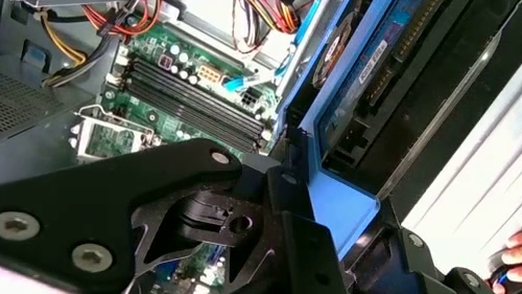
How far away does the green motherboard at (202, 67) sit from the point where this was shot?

Somewhere near 36 centimetres.

